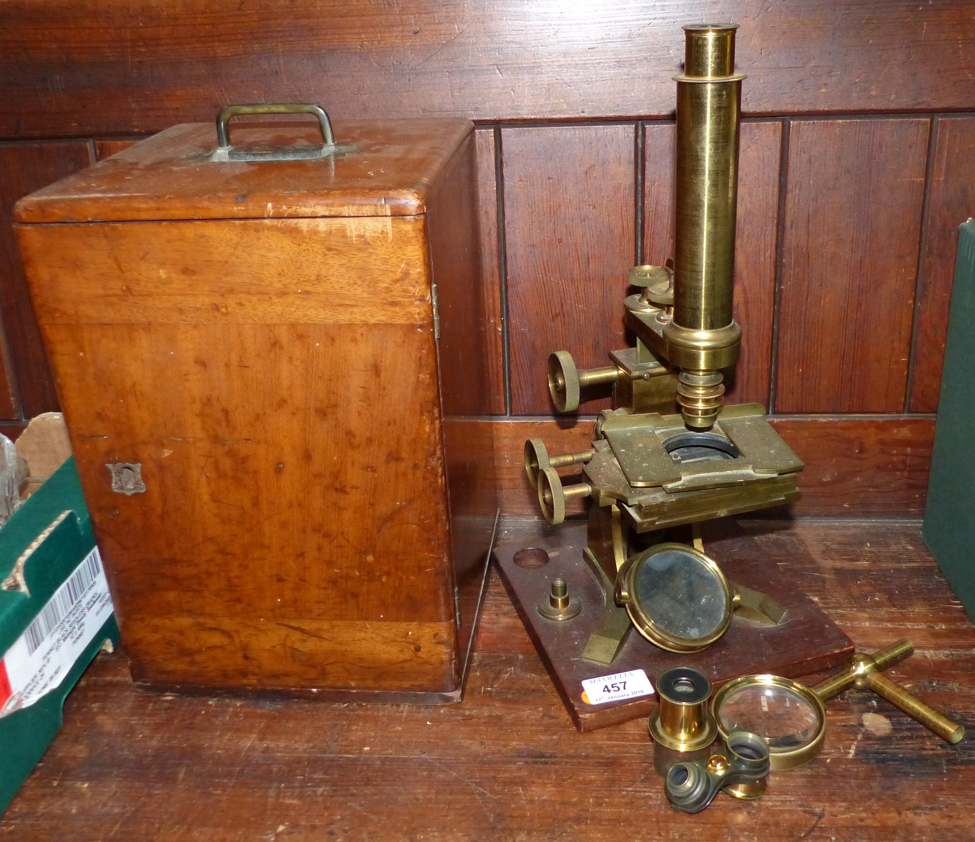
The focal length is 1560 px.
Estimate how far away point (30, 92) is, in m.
1.17
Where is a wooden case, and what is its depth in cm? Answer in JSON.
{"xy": [277, 404], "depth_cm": 98.5}
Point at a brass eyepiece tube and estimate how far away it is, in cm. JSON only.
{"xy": [704, 220], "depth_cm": 98.6}
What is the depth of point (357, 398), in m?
0.98
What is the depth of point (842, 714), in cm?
103.7
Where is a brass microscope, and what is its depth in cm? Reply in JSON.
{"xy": [676, 400], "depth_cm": 107.4}
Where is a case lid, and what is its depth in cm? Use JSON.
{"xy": [260, 183], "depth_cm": 95.9}
